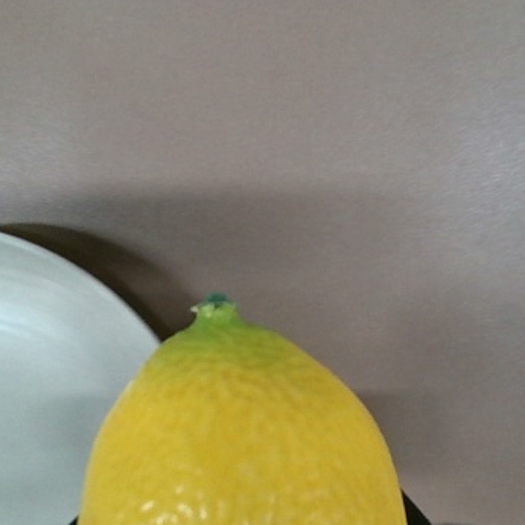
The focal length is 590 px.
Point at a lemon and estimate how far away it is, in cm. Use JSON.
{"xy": [244, 507], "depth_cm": 8.7}
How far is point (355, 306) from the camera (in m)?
0.22
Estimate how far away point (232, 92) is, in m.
0.22
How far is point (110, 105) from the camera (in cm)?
22.2
